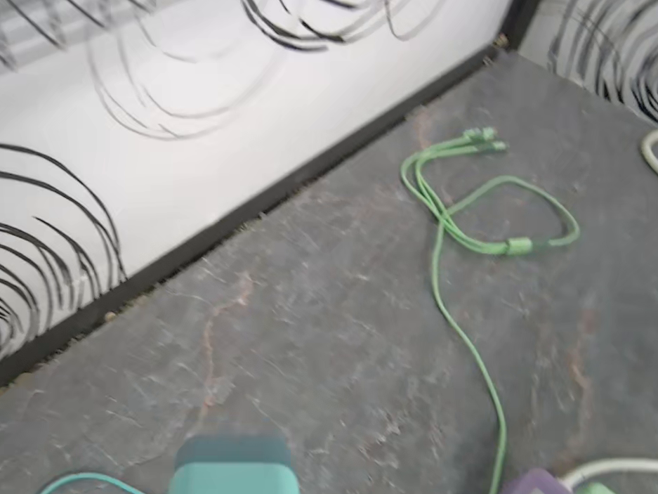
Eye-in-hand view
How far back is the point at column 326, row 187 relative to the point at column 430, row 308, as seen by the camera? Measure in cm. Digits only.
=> 7.5
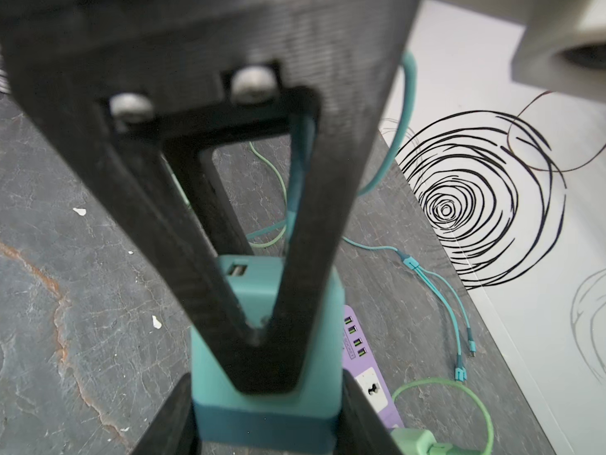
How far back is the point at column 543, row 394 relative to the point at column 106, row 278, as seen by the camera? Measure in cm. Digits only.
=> 29.2
